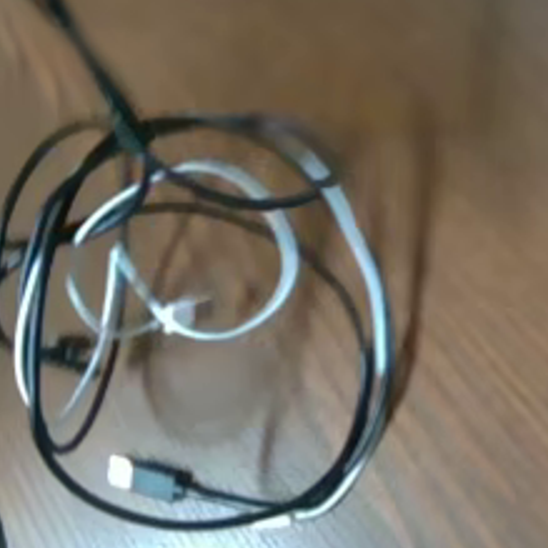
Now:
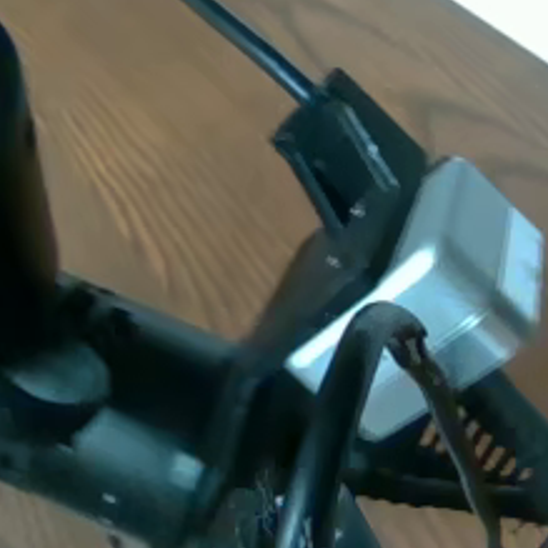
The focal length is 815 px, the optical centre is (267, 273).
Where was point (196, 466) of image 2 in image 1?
out of view
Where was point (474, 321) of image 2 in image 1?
moved
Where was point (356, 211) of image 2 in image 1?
moved
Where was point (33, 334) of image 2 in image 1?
out of view
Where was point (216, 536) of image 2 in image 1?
on the gripper
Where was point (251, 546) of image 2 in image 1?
on the gripper
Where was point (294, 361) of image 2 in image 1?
out of view
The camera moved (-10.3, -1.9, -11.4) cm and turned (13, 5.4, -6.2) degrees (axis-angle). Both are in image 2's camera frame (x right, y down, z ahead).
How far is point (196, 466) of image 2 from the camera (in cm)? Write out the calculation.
In image 1: out of view, so can't triangulate
Depth: about 18.5 cm
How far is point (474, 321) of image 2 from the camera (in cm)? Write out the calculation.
In image 1: it moved, so can't triangulate
Depth: about 14.3 cm
